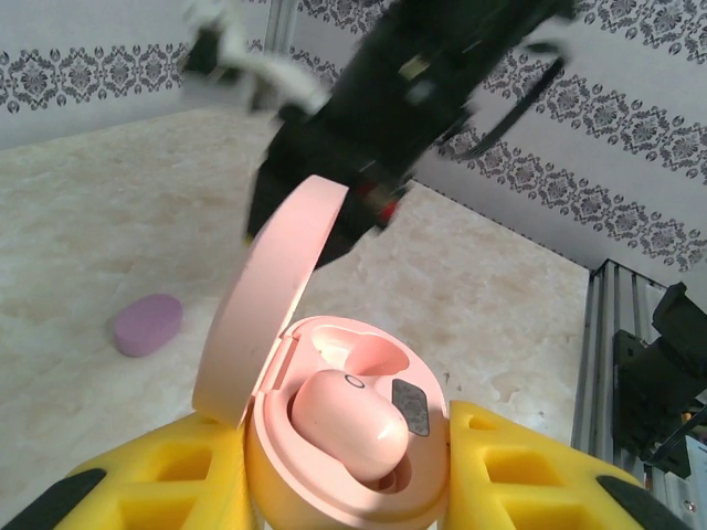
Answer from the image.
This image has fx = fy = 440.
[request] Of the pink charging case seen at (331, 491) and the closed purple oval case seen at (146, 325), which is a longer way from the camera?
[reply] the closed purple oval case
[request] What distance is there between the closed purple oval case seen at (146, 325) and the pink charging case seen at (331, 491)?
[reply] 33.0 cm
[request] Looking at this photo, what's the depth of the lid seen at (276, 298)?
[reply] 6.6 cm
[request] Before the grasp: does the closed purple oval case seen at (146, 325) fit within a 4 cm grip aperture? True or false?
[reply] false
